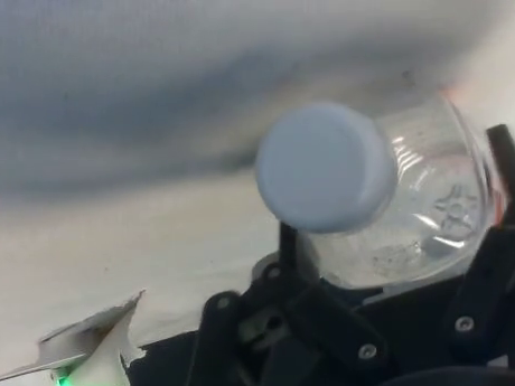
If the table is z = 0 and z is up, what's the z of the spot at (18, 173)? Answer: 0.0 cm
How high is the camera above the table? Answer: 6.9 cm
